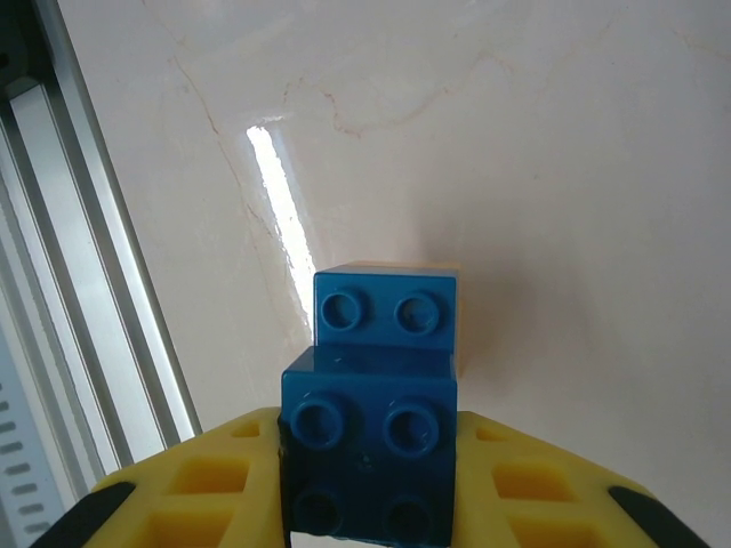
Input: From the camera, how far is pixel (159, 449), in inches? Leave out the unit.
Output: 8.3
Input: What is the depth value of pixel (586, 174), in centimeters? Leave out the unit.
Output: 15.2
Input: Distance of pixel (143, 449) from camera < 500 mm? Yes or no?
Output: yes
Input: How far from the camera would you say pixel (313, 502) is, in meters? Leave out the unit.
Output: 0.077
